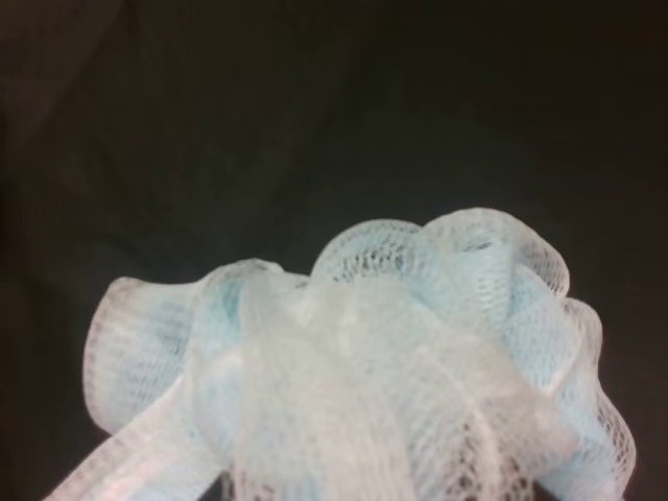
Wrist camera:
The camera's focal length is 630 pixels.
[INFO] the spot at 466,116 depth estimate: 9.5 inches
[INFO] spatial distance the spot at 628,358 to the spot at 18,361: 8.5 inches
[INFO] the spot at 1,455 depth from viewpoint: 8.3 inches
